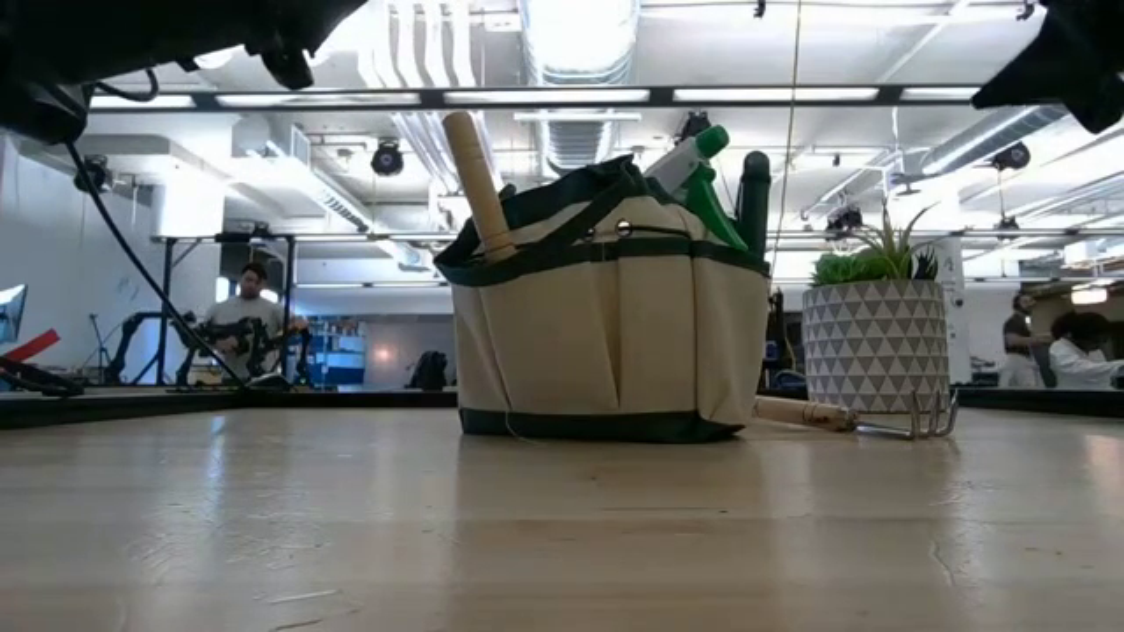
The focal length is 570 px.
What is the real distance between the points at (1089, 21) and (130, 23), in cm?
64.5
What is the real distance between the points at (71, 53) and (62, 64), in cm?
0.9
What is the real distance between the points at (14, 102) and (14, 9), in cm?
5.7
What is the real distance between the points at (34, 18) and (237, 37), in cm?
10.0
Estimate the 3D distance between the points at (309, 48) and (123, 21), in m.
0.108
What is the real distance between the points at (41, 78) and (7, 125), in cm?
7.2
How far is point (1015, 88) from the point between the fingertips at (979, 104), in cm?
2.7
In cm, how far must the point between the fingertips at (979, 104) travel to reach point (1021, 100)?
2.8
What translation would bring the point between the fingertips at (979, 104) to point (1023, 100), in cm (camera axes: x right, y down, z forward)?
2.5, 0.3, -1.5
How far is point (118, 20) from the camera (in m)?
0.331
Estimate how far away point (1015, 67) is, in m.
0.460
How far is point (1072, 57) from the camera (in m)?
0.431
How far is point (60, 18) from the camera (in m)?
0.323
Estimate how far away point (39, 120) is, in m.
0.364
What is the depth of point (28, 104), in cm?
35.3
